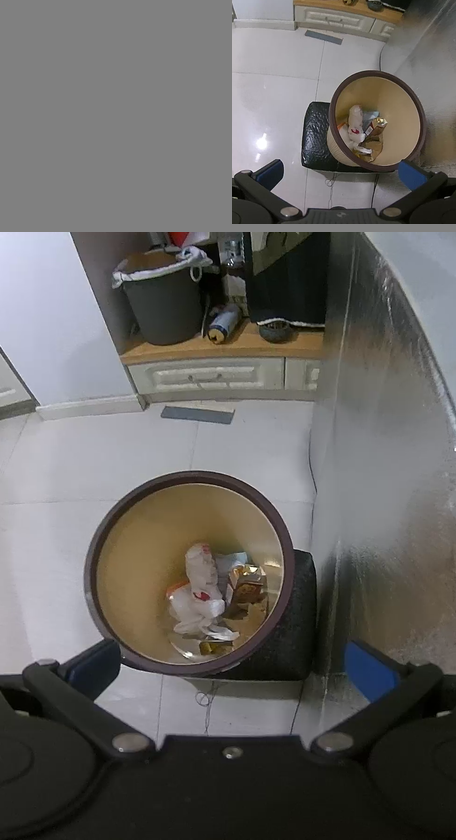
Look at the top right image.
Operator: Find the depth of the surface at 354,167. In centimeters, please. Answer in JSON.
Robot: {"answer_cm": 60.9}
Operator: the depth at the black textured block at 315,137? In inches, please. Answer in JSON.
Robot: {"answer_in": 24.1}
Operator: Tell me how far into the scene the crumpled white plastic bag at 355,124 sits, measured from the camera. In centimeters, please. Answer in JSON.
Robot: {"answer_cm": 56.8}
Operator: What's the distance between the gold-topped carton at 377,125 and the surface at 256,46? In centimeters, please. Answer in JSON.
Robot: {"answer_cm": 90.2}
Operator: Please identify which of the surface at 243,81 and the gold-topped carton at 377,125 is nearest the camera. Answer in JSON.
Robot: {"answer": "gold-topped carton at 377,125"}
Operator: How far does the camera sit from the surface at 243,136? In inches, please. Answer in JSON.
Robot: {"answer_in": 30.3}
